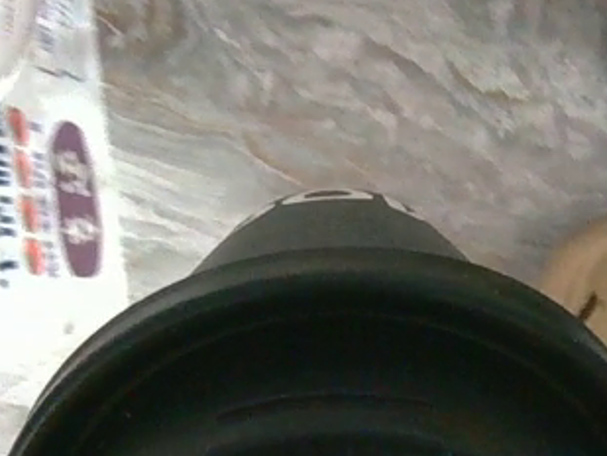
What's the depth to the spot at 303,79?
Looks like 0.381 metres.
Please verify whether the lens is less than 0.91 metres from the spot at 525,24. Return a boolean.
True
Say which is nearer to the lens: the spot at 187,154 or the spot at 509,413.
I'd say the spot at 509,413.
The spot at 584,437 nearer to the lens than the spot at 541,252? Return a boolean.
True
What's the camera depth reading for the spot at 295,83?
The depth is 0.382 metres.
